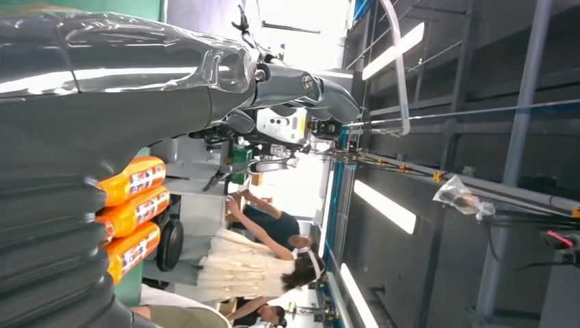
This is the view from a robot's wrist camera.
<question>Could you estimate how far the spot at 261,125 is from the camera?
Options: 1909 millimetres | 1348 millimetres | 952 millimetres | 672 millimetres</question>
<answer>1909 millimetres</answer>
